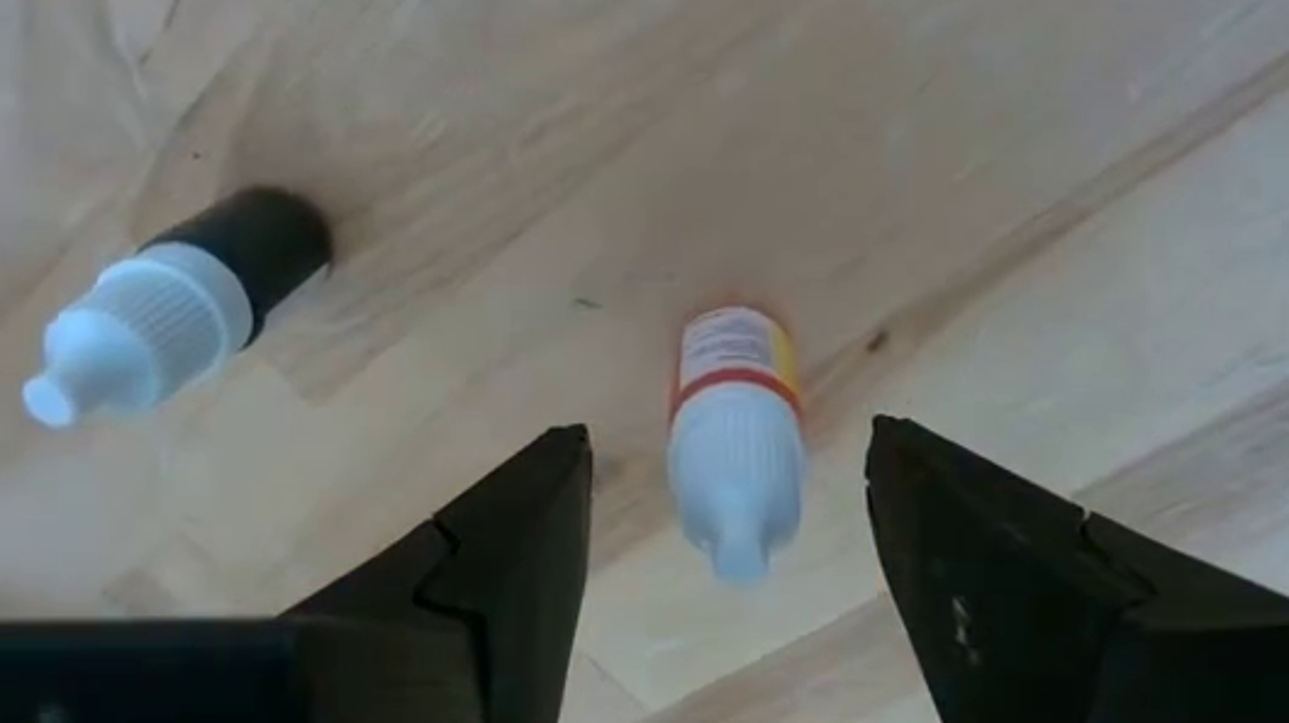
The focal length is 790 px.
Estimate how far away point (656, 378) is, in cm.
13.3
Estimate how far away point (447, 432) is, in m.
0.140
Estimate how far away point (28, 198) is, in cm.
12.7
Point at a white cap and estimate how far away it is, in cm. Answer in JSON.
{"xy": [159, 322], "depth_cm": 9.3}
